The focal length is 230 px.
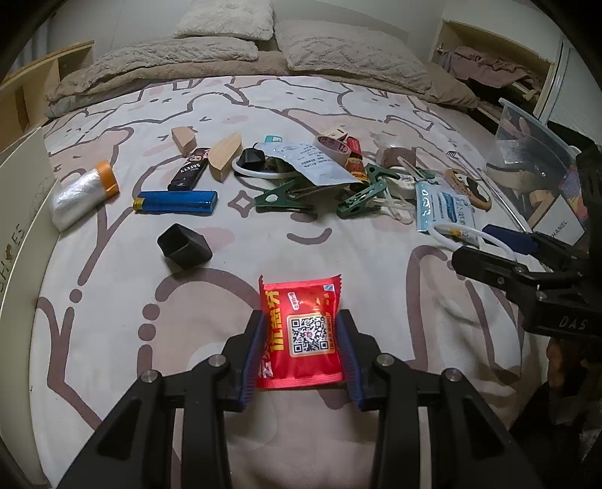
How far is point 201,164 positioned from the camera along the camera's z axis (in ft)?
0.721

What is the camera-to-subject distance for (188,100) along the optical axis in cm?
37.4

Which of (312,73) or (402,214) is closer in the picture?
(402,214)

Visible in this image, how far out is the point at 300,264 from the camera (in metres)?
0.165

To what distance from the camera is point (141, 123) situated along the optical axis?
31.0 cm

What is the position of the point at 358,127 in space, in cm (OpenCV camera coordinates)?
(11.0, -24.2, 36.9)

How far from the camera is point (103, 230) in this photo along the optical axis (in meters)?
0.159

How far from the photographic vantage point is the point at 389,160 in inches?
9.84

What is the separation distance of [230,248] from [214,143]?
0.188 m

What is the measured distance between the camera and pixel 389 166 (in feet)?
0.839

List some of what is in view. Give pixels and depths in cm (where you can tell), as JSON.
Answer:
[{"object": "black cap", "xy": [184, 246], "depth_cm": 13.5}, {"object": "white shoebox wall", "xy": [22, 210]}, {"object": "clear plastic container", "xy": [527, 150]}, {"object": "red snack packet", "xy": [301, 331], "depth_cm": 12.2}]

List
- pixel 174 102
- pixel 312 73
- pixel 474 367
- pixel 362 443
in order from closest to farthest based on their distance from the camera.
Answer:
pixel 362 443, pixel 474 367, pixel 174 102, pixel 312 73

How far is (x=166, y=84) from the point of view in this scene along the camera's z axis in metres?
0.470

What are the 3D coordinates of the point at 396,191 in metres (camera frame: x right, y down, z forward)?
(0.108, -0.074, 0.234)

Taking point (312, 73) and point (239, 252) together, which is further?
point (312, 73)

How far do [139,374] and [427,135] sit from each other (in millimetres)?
627

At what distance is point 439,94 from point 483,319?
3.651 ft

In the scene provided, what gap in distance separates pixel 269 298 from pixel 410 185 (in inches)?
7.98
